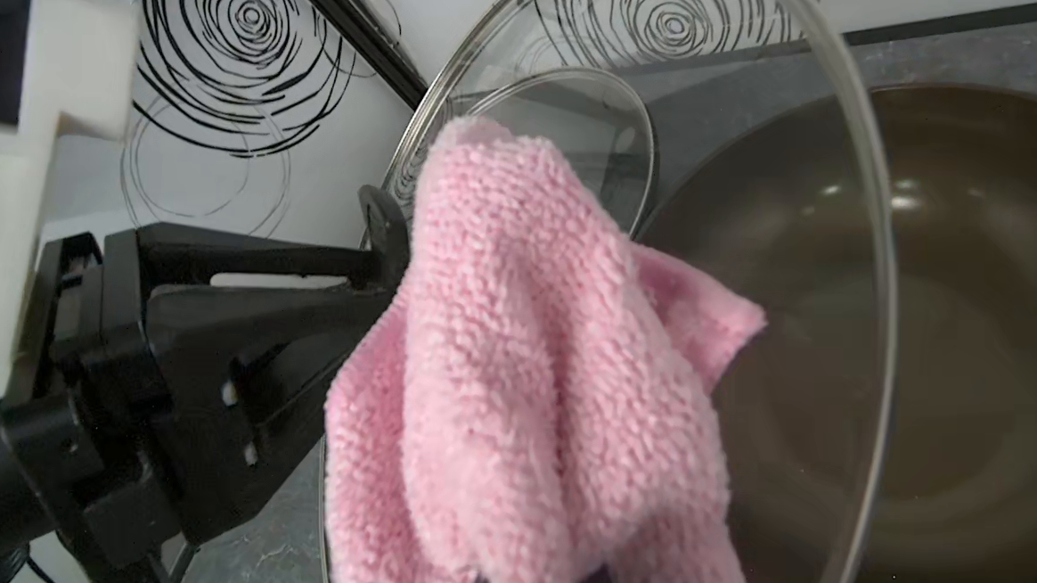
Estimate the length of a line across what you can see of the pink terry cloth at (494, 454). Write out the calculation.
Real size ≈ 6.4 cm
Endpoints: (327, 452), (723, 459)
Size in pixels = √((723 - 327)² + (459 - 452)²) = 396 px
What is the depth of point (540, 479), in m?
0.079
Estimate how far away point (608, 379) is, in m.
0.087
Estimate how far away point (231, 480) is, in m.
0.169
